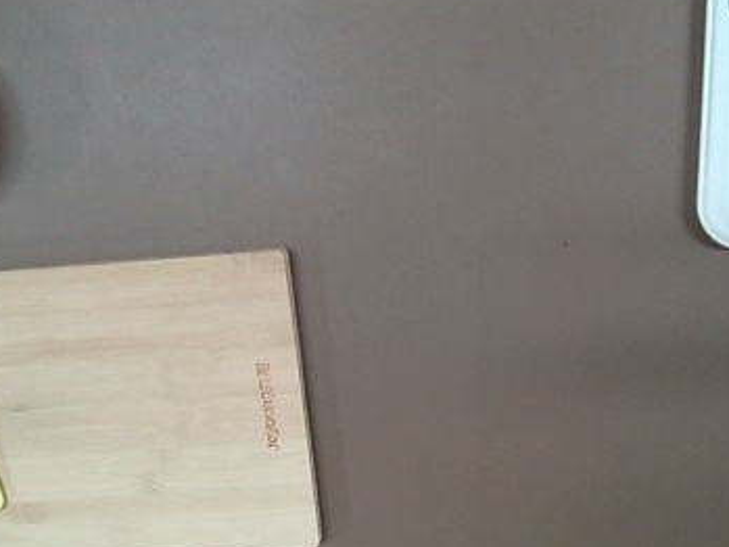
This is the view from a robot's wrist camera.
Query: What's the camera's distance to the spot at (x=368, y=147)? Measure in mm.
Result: Around 595 mm
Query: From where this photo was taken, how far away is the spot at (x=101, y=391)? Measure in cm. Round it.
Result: Around 63 cm
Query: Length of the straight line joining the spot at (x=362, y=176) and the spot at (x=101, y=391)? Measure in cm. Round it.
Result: Around 26 cm
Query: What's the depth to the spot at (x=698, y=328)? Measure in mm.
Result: Around 588 mm
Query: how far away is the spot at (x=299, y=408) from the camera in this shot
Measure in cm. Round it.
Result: Around 62 cm
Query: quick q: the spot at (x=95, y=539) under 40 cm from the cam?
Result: No
